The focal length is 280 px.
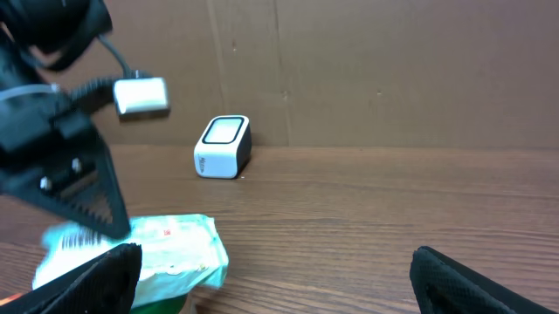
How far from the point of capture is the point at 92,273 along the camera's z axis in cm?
7.2

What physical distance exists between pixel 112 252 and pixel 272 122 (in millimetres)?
570

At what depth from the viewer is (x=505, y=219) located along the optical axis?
1.187ft

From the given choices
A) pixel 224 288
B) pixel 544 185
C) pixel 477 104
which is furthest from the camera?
pixel 477 104

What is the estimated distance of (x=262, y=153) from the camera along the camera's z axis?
0.628 meters

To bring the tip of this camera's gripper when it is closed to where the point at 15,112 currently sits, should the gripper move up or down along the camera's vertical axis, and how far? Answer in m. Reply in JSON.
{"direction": "up", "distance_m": 0.063}

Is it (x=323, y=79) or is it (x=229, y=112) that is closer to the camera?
(x=323, y=79)

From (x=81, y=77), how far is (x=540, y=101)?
39.98 inches

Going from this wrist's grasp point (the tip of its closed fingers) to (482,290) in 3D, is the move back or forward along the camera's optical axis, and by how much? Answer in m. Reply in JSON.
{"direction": "back", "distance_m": 0.031}

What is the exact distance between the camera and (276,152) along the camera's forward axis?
63.0cm

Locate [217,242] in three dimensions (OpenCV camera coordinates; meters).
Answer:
(-0.049, 0.072, 0.235)

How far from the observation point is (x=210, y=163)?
53.0cm

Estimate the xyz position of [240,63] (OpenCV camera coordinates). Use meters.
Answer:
(-0.077, -0.198, 0.604)

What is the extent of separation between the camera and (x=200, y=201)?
0.480 m

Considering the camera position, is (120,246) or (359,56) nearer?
(120,246)

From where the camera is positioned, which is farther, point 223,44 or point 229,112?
point 229,112

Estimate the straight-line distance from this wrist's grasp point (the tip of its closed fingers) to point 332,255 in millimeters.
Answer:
266

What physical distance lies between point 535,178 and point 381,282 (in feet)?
1.103

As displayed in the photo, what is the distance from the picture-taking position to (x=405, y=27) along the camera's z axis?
0.492 m

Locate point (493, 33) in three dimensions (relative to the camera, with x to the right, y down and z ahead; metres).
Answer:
(0.356, -0.201, 0.460)

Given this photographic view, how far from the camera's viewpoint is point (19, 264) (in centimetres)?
38.1

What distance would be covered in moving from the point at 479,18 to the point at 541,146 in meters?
0.264

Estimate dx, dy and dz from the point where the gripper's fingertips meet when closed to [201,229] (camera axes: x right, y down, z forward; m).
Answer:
(-0.064, 0.028, 0.144)

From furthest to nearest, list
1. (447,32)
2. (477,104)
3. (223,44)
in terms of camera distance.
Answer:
(223,44) > (477,104) > (447,32)

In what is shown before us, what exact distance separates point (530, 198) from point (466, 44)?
0.869ft

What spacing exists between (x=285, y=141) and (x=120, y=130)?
0.474 meters

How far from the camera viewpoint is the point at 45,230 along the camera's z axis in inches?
17.59
